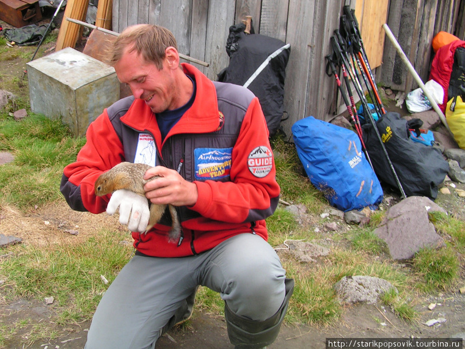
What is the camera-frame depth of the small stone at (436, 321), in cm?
278.7
